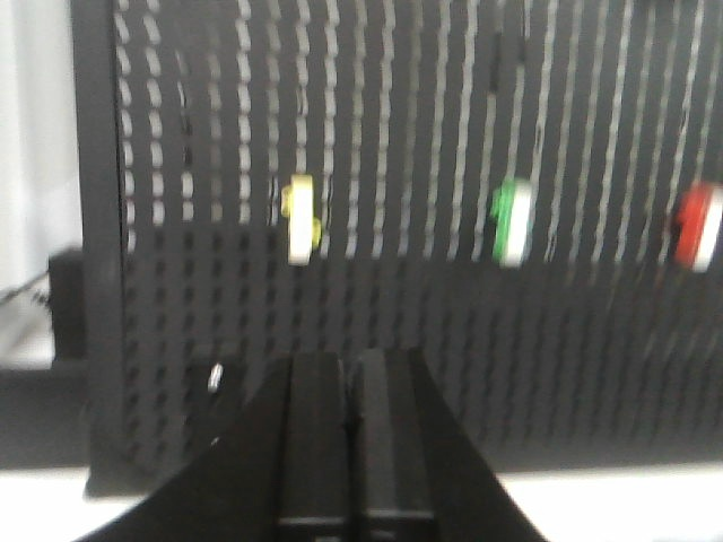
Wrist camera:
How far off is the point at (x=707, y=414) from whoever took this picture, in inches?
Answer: I'd say 15.5 inches.
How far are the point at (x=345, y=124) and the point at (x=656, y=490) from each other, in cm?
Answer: roughly 33.2 centimetres
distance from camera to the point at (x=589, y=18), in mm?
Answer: The camera is 329 millimetres from the point at (x=589, y=18).
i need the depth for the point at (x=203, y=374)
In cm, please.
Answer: Somewhere near 33.6 centimetres.
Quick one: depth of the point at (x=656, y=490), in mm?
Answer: I'd estimate 392 millimetres.
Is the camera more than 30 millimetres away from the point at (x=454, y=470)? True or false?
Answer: true
